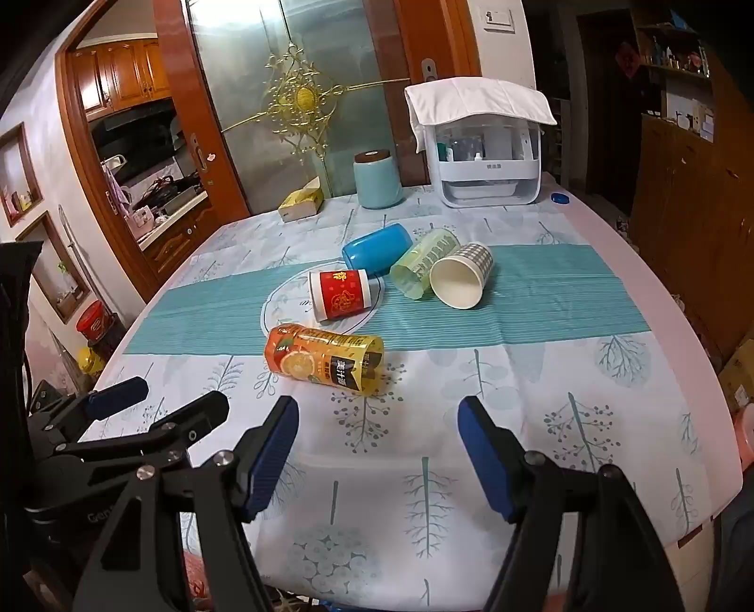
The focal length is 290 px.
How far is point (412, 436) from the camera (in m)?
0.259
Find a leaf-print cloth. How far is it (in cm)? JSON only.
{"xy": [378, 515], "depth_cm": 20.9}
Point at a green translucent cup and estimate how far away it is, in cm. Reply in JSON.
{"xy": [409, 273], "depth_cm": 36.3}
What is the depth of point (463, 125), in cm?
46.1
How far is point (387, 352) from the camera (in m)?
0.339
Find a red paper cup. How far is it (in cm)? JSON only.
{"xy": [339, 294], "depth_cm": 36.3}
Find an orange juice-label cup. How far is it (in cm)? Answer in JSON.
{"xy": [297, 351], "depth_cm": 28.8}
